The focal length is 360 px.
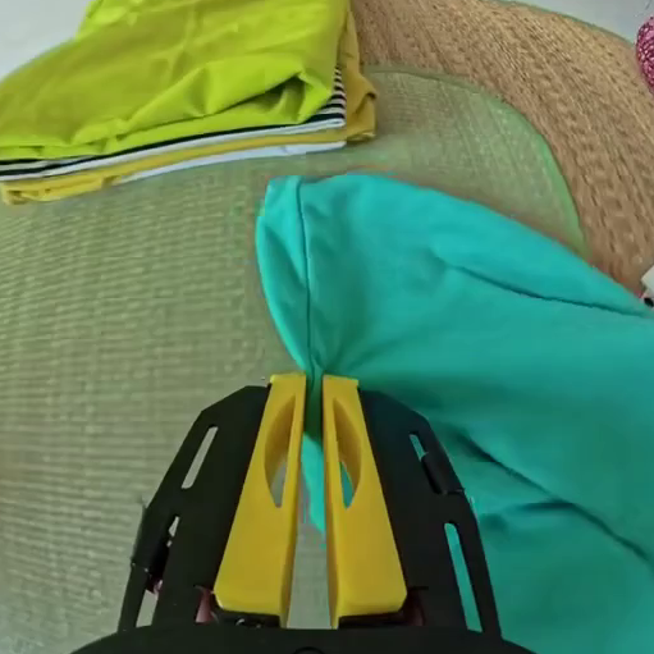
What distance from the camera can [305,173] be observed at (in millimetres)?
256

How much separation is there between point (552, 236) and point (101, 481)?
35.4 cm

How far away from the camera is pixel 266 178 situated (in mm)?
256

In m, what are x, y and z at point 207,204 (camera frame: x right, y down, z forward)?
(-0.086, -0.093, 0.251)

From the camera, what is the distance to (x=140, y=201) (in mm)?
258

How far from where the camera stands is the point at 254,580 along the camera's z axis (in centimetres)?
5.4

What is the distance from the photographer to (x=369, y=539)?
0.211 ft

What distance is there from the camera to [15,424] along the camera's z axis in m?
0.203

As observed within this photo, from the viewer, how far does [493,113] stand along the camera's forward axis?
11.03 inches

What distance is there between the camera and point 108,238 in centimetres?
24.9

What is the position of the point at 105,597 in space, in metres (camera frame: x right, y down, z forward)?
(-0.143, 0.167, 0.157)

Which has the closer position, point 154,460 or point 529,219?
point 154,460

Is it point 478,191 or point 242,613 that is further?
point 478,191

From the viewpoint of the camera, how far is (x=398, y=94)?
28.6cm

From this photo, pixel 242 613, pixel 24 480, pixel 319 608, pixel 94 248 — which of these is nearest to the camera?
pixel 242 613

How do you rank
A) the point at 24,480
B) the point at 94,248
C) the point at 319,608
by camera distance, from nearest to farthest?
the point at 319,608 < the point at 24,480 < the point at 94,248

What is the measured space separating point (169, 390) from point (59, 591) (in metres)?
0.171

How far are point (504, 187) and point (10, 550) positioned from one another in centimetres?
46.8

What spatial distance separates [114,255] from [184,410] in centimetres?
13.8

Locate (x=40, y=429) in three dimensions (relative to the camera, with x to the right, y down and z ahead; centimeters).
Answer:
(-20.8, 6.6, 20.0)

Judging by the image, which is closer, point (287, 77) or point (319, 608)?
point (319, 608)

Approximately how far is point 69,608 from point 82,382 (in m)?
0.163

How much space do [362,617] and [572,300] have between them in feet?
0.692
